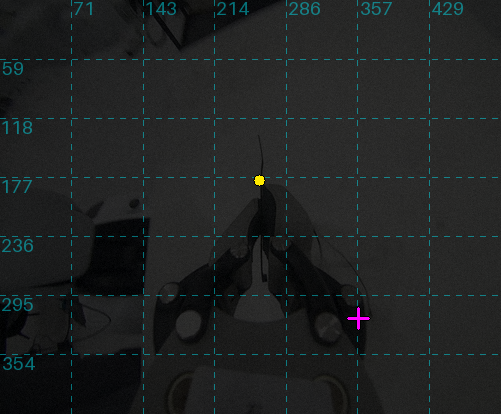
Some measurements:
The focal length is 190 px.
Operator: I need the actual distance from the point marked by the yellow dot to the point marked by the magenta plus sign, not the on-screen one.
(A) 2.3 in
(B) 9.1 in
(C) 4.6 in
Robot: B
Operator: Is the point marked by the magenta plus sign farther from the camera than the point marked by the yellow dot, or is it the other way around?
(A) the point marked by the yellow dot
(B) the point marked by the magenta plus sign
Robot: A
